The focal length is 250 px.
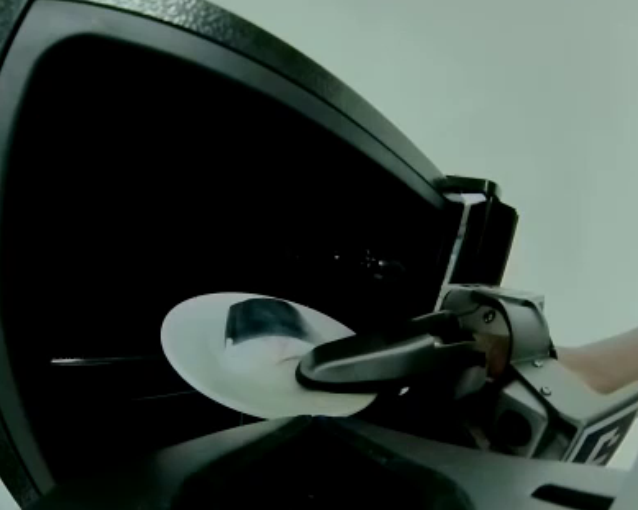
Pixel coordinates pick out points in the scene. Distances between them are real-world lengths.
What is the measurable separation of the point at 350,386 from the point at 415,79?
31.69 inches

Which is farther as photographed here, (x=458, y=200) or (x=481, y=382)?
(x=458, y=200)

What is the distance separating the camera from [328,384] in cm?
12.5

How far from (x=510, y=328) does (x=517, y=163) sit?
59.2 centimetres

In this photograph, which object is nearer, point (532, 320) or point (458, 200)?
point (532, 320)

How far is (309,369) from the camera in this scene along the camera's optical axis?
0.127m

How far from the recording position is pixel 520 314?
12.3cm

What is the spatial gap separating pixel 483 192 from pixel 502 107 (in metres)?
0.516

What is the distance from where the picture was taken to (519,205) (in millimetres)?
498

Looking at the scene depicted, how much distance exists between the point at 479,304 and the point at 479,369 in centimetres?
4.5

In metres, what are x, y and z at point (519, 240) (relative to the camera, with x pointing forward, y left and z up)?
(0.494, -0.458, 0.050)

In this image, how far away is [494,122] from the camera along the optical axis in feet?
1.739

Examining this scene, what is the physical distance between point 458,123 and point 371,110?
58.9 centimetres

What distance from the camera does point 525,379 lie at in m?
0.095

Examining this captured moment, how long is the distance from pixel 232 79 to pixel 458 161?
631 millimetres

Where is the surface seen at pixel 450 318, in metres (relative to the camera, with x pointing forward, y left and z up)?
(0.155, -0.090, -0.041)

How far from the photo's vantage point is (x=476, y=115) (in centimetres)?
55.2

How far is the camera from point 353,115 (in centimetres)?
13.9

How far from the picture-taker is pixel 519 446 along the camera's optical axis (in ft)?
0.264

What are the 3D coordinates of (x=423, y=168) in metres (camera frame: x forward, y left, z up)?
(0.198, -0.086, 0.074)
